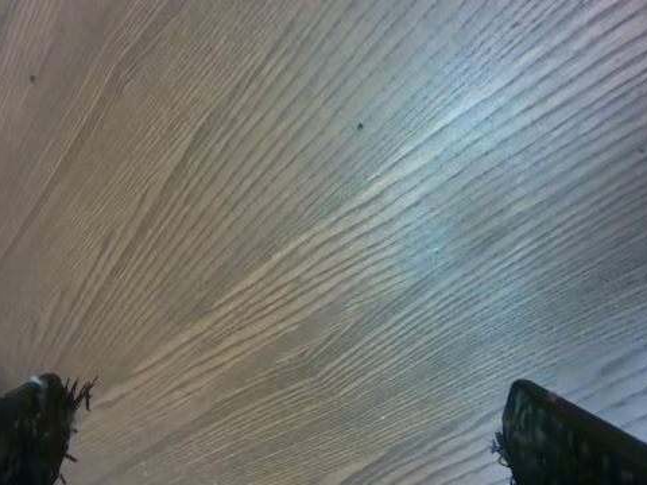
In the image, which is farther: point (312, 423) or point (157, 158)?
point (157, 158)

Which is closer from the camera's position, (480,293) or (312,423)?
(480,293)

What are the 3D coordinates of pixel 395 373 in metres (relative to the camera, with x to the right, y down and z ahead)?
(0.050, 0.092, 0.309)

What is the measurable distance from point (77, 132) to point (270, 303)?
0.26 meters

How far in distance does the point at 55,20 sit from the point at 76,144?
0.12 meters

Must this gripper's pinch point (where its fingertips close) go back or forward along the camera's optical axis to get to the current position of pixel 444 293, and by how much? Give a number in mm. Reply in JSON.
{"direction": "forward", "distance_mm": 191}

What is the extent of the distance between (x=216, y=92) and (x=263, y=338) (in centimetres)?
19.8

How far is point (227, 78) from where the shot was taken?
327 mm

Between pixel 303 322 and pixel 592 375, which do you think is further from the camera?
pixel 303 322

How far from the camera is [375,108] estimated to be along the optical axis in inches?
11.18

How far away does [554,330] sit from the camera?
0.857ft

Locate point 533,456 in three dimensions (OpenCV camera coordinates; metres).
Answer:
(0.040, 0.041, 0.086)

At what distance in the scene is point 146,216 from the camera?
0.39 metres

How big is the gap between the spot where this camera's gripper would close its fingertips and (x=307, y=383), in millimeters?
258

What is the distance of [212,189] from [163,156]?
5.8 centimetres

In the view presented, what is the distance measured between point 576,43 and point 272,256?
0.23 meters

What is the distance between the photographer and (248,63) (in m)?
0.32

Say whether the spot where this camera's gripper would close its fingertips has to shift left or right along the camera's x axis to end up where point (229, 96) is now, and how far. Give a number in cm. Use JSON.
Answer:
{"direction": "left", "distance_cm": 6.5}

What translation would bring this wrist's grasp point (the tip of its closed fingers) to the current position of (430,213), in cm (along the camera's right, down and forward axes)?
(7.3, -5.3, 18.5)

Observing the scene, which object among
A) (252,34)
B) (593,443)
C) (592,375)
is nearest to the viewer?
(593,443)

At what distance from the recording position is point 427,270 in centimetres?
28.7

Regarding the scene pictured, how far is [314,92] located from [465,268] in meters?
0.15

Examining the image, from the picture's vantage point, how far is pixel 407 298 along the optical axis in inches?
11.65

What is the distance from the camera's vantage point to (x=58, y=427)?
3.45 inches

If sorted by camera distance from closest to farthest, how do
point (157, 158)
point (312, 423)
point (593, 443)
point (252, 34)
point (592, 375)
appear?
1. point (593, 443)
2. point (592, 375)
3. point (252, 34)
4. point (312, 423)
5. point (157, 158)

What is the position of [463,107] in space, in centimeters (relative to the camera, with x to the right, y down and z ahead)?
(8.2, -8.0, 26.2)

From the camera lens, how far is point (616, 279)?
0.801ft
